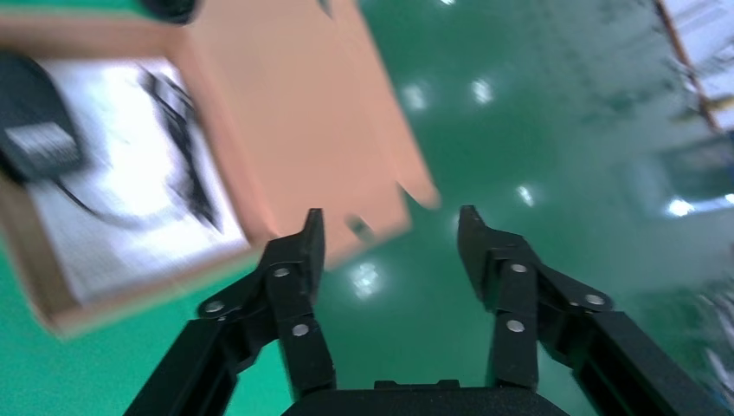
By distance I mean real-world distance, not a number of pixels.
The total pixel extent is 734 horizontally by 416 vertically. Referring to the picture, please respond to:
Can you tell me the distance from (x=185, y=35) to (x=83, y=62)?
0.095m

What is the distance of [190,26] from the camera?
1.220 ft

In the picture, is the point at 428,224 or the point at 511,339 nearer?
the point at 511,339

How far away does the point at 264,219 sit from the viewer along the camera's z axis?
385 millimetres

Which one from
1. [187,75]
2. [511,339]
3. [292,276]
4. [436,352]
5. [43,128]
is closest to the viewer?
[511,339]

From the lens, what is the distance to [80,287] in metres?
0.303

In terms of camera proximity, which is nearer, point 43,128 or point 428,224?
point 43,128

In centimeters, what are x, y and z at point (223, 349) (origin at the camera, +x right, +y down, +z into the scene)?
(-3.6, 3.4, 9.3)

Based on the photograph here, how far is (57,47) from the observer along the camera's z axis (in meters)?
0.326

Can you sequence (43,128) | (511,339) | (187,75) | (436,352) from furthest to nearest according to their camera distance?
1. (436,352)
2. (187,75)
3. (43,128)
4. (511,339)

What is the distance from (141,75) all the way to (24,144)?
0.124m

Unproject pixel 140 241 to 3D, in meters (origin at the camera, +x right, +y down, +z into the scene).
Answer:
(-0.207, 0.026, 0.338)

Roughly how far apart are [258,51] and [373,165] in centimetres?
18.6

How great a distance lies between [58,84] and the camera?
32.9cm

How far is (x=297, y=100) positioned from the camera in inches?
16.89

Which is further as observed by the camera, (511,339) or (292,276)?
(292,276)

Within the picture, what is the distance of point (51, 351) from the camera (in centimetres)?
28.3

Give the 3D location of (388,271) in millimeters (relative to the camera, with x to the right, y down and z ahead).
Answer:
(25, 81, 514)

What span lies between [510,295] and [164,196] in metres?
0.351

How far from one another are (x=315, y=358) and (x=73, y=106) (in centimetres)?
37.5

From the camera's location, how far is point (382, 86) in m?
0.495

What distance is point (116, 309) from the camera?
1.029 ft

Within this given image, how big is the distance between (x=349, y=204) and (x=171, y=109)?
21.1 cm
